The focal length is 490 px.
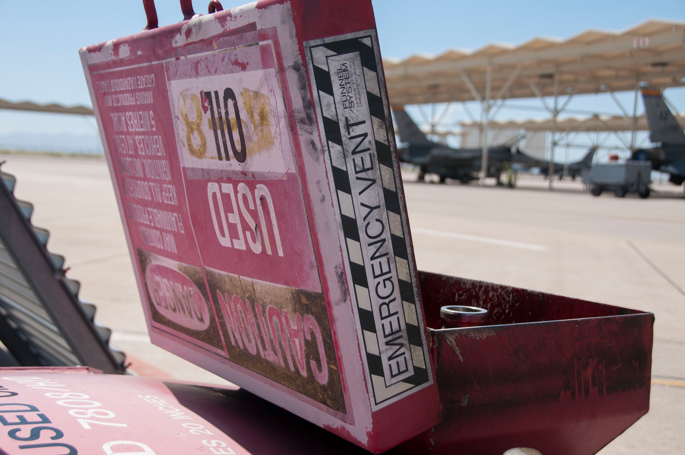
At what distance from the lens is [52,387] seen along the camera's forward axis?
49.3 inches

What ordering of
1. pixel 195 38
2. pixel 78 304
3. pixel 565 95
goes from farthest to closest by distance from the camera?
pixel 565 95 → pixel 78 304 → pixel 195 38

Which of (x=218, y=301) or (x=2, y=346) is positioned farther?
(x=2, y=346)

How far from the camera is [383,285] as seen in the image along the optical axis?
3.47ft

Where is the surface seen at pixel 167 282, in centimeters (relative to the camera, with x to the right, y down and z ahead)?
(-58, 18, 162)

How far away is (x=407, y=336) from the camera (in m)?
1.11

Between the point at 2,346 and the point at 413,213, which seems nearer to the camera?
the point at 2,346

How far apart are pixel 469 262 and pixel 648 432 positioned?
4205 mm

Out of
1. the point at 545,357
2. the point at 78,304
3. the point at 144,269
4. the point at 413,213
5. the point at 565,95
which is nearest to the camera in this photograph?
the point at 545,357

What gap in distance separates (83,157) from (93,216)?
57528 millimetres

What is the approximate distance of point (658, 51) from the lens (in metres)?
24.4

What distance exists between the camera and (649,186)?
2244cm

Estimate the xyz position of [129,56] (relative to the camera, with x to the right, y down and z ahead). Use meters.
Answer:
(-0.63, -0.50, 1.43)

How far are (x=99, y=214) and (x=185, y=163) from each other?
988 centimetres

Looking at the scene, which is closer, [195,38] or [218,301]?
[195,38]

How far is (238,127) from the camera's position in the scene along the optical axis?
1143mm

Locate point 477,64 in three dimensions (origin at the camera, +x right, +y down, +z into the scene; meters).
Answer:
(7.92, -9.57, 28.58)

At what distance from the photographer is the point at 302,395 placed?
124cm

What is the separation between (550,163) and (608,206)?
1263 cm

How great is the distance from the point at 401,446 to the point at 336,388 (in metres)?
0.36

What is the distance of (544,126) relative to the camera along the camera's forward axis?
5350 cm

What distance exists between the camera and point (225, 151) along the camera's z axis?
1.21 meters

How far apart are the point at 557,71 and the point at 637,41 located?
6.29 metres
